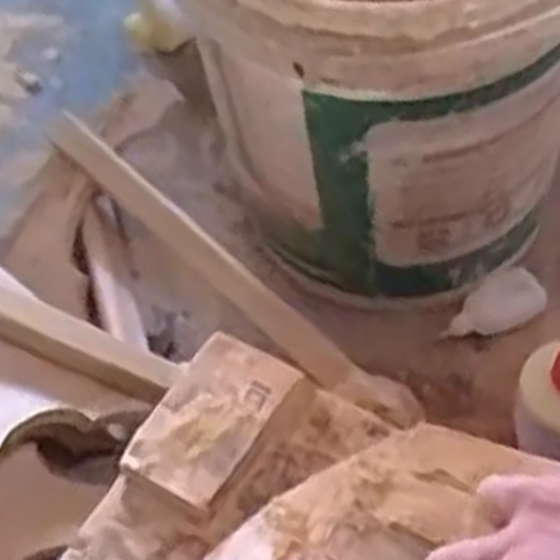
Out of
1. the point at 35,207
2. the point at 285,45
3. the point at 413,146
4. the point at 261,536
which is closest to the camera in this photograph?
the point at 261,536

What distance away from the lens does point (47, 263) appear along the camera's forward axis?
2.978 ft

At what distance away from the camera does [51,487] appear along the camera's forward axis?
30.41 inches

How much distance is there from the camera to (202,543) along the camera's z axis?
1.922 ft

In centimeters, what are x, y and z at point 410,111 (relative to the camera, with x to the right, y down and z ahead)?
(8.0, -10.3, 67.3)

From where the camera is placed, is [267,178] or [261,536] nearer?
[261,536]

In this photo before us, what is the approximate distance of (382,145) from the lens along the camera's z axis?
701 mm

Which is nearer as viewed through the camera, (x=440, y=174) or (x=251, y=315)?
(x=440, y=174)

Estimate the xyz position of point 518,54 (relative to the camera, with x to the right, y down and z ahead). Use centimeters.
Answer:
(13.2, -12.5, 60.2)

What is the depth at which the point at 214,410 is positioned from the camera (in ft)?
1.998

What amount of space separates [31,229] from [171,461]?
0.368 m

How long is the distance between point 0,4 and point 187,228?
39.9 centimetres

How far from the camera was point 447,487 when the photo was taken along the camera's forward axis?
1.910 feet

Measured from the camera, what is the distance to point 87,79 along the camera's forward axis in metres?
1.048

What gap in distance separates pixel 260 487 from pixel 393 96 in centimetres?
23.7

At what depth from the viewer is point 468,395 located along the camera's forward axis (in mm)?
848

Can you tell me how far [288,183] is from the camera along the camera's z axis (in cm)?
77.0

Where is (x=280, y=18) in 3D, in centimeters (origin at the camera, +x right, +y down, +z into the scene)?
(0.1, -14.7, 62.8)

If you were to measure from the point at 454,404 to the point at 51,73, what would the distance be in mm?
502

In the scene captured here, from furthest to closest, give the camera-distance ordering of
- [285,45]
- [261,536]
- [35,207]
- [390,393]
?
[35,207] > [390,393] > [285,45] > [261,536]

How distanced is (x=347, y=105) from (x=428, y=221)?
14.6 cm

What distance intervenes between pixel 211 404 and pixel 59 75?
53.6 centimetres

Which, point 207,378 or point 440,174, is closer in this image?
point 207,378
